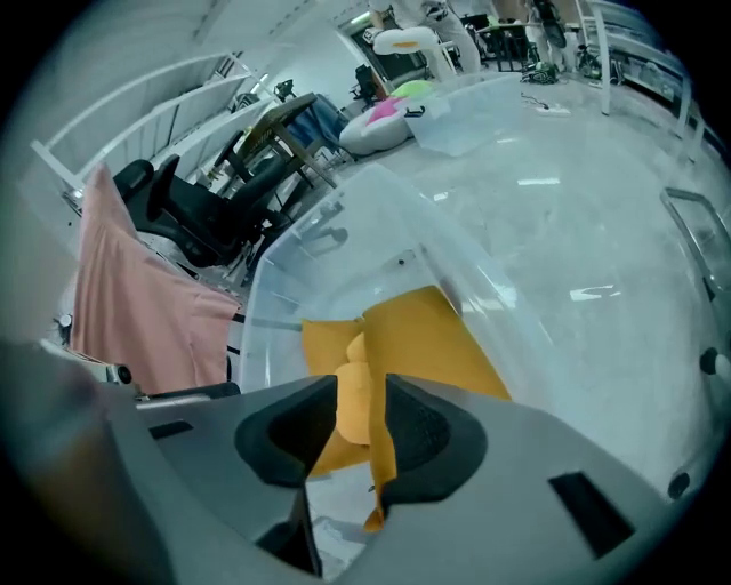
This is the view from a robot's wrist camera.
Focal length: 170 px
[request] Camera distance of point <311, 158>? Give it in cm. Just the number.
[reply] 88.7
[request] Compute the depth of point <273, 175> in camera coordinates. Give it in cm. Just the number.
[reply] 51.8
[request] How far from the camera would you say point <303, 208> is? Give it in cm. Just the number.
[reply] 137.3
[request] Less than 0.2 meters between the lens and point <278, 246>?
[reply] No
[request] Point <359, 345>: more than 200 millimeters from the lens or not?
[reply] Yes
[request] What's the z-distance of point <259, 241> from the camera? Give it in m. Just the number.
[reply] 0.804
